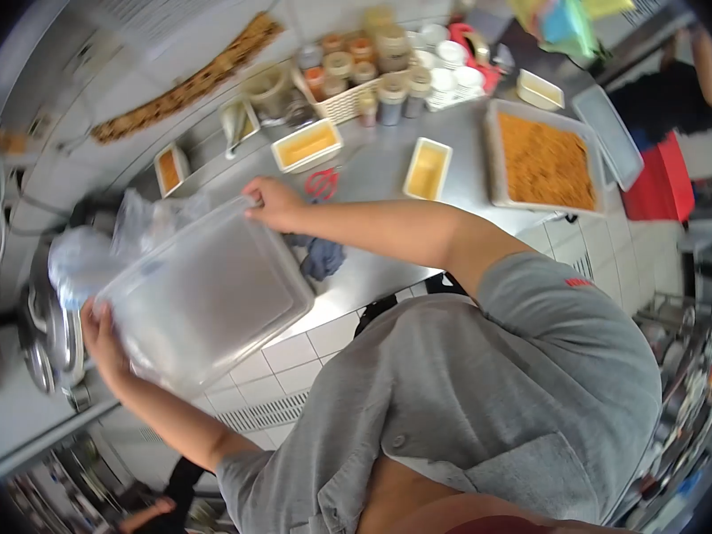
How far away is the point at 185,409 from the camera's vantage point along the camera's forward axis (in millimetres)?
345

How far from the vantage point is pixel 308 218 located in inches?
14.53

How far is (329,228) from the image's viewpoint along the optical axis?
1.184ft

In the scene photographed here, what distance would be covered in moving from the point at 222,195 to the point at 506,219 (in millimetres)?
773

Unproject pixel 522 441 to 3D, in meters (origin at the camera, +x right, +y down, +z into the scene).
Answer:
(0.102, 0.108, 0.120)

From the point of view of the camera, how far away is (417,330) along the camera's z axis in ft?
0.844

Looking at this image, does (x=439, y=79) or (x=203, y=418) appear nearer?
(x=203, y=418)

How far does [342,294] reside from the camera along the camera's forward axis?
652 mm

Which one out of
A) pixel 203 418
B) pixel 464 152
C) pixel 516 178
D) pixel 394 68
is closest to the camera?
pixel 203 418

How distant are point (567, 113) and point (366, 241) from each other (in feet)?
2.767

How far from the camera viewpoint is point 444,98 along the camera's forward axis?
1.780 feet

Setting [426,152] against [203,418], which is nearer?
[203,418]

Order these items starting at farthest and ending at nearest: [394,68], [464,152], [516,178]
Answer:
1. [464,152]
2. [516,178]
3. [394,68]

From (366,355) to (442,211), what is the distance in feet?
0.626

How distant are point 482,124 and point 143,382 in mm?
904

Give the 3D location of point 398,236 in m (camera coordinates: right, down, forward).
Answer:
(0.051, -0.037, 0.329)

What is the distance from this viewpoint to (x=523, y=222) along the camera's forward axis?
61.5 centimetres

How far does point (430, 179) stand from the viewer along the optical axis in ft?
1.985

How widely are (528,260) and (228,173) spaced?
74.1 centimetres

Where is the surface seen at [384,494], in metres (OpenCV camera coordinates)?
(0.020, 0.164, 0.145)

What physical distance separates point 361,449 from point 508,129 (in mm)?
724

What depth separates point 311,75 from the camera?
1.534 ft
